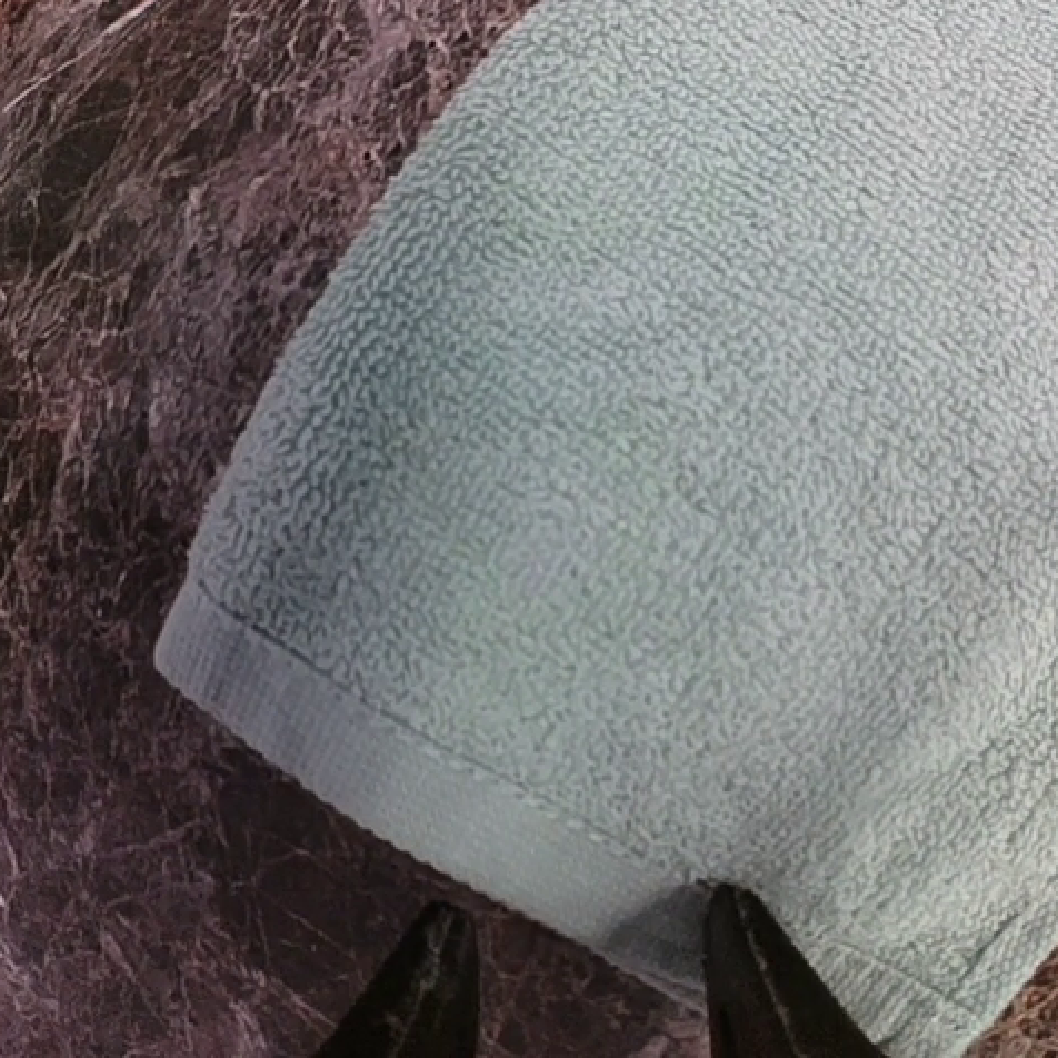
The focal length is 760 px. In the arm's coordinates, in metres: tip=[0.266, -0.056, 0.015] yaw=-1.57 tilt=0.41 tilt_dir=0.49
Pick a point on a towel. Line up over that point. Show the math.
Towel: at (763, 485)
Where the gripper would land: (596, 923)
Gap right in the picture: about 0.021 m
Gap up in the picture: about 0.058 m
Picture right, in the arm's axes = (cos(yaw), sin(yaw)) = (cos(-1.57), sin(-1.57)) = (0.001, -1.000)
Picture up, in the arm's axes = (-sin(yaw), cos(yaw)) = (1.000, 0.001)
Move = gap right * picture right + gap up * picture up = 0.021 * (0.001, -1.000) + 0.058 * (1.000, 0.001) = (0.058, -0.021) m
Goal = tip + move = (0.266, -0.056) + (0.058, -0.021) = (0.324, -0.077) m
Length of the move = sqrt(0.058^2 + (-0.021)^2) = 0.062 m
Lined up already (within 0.02 m)? 0.062 >= 0.02, so no
